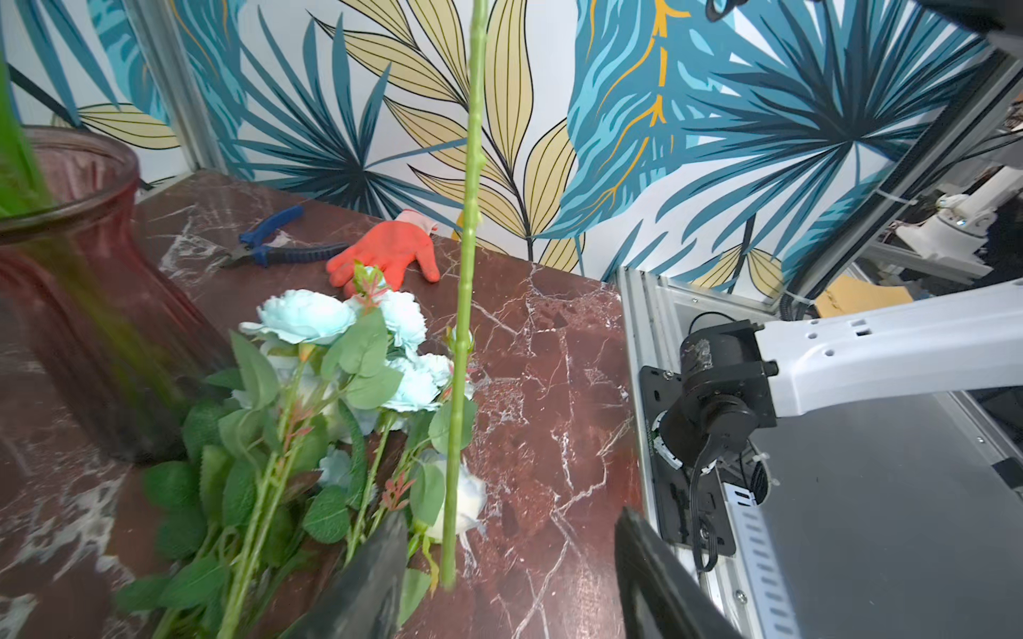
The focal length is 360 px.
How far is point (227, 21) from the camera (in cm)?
48.7
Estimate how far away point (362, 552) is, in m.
0.08
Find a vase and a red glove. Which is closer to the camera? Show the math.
Vase: pixel (126, 347), depth ≈ 23.3 cm
Red glove: pixel (396, 243), depth ≈ 53.8 cm
Comparison: 23.3 < 53.8
Closer: vase
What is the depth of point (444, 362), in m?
0.35
